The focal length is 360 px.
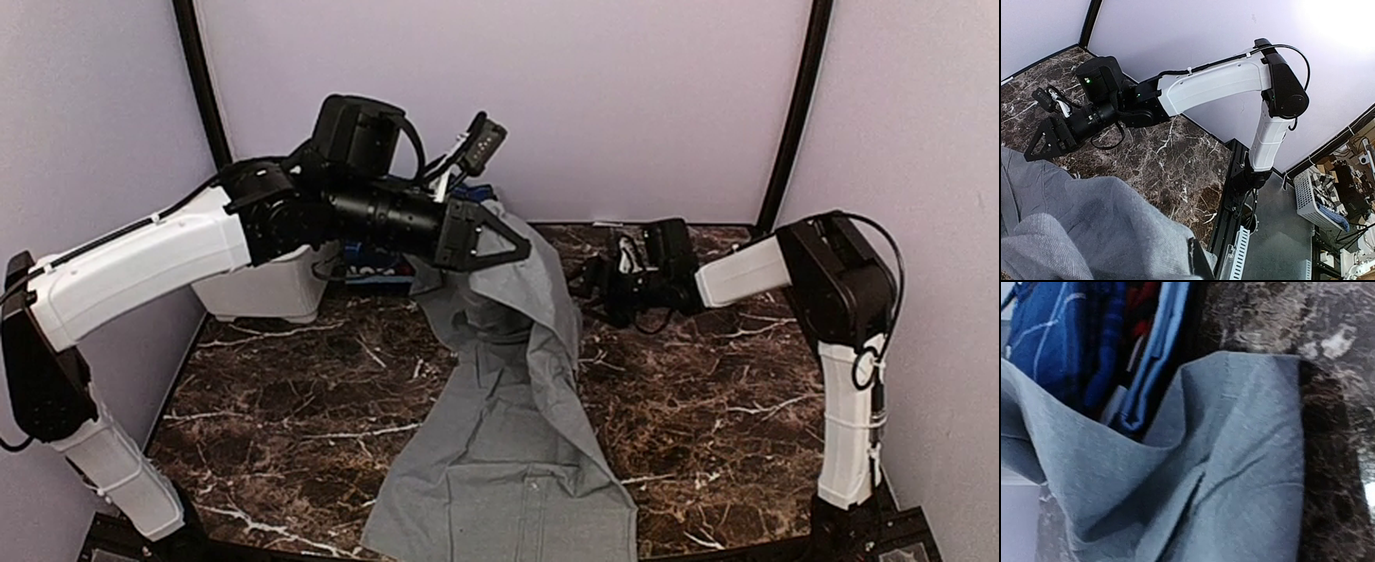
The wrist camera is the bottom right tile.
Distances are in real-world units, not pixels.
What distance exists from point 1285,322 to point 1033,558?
75.6cm

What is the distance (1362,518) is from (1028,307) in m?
0.258

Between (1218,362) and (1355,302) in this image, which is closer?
(1355,302)

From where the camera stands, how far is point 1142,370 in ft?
0.703

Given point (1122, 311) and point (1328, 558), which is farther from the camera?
point (1122, 311)

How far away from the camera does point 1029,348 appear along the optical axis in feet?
0.740

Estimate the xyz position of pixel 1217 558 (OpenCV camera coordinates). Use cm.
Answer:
(1.1, 5.2, 13.2)

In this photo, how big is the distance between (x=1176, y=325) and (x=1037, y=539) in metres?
0.597

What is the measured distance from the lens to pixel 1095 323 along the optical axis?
0.632 ft

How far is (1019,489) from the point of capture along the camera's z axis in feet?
2.314

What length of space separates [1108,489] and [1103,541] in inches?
1.61

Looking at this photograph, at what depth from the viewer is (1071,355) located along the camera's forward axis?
0.187 m

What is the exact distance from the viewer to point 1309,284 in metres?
0.153

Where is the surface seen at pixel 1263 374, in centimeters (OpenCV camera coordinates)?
(2.9, -1.9, 14.1)

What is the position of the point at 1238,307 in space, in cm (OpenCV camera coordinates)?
(2.7, -6.6, 20.0)

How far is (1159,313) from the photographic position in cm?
21.8

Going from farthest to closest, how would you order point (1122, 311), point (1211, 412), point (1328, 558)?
1. point (1122, 311)
2. point (1211, 412)
3. point (1328, 558)

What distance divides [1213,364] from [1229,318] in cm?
3.8

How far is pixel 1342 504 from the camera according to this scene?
0.117 meters

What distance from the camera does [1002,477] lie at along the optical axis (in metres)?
0.447

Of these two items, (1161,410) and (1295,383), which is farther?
(1161,410)

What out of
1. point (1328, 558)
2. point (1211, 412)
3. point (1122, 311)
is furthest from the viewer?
point (1122, 311)

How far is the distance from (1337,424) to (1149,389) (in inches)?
4.77
